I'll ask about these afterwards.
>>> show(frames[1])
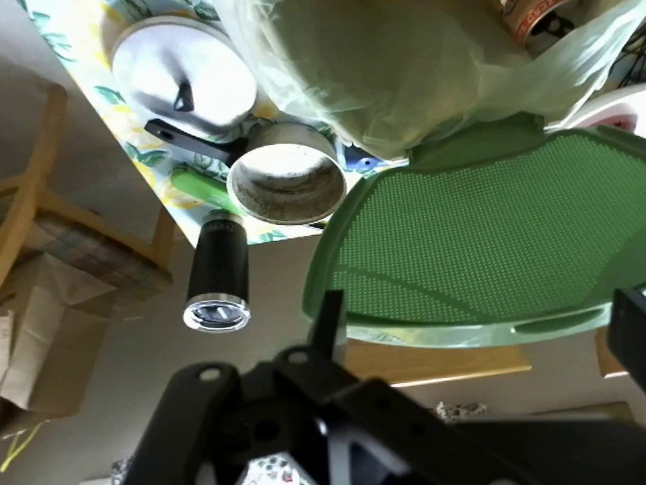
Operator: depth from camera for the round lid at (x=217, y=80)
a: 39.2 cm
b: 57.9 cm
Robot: b: 57.9 cm
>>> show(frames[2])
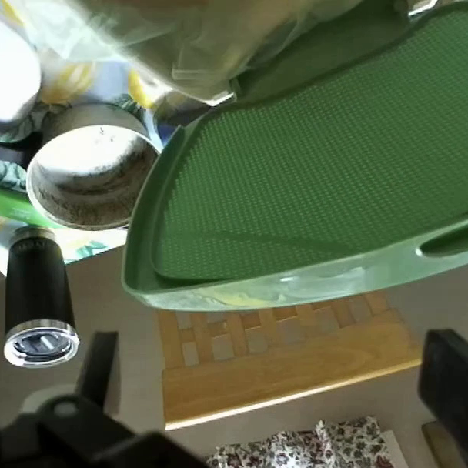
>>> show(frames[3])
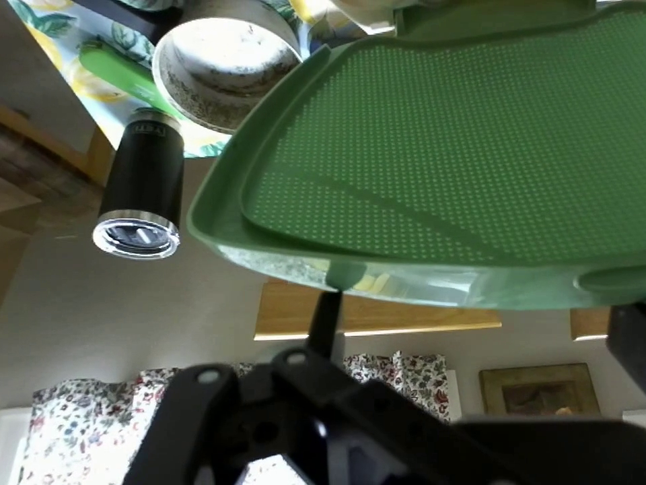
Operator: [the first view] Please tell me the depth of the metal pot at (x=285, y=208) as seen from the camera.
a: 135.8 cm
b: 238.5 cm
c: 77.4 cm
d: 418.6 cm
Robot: c: 77.4 cm
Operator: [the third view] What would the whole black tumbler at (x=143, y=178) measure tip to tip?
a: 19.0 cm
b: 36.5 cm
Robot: a: 19.0 cm
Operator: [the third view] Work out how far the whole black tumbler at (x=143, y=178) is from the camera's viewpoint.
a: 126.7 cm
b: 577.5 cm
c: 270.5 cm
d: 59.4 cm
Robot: d: 59.4 cm
